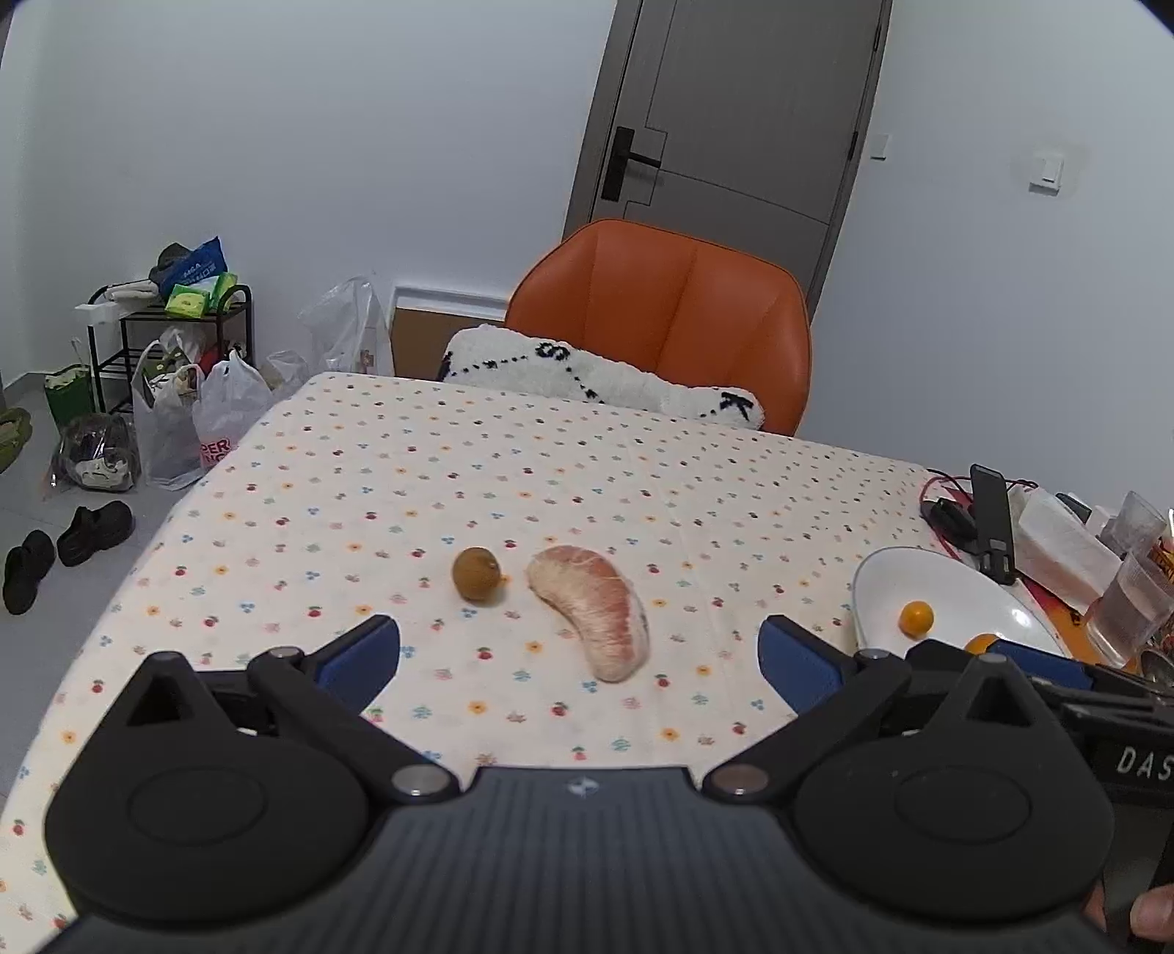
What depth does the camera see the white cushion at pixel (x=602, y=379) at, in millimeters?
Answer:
766 mm
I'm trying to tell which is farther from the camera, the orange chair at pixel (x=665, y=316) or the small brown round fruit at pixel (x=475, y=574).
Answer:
The orange chair
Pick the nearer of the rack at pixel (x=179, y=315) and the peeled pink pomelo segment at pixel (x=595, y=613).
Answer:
The peeled pink pomelo segment
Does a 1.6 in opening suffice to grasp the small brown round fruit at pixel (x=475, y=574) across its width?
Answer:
Yes
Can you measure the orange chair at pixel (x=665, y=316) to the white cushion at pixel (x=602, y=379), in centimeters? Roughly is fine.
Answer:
17 cm
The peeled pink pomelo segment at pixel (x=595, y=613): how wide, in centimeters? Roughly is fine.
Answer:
4 cm
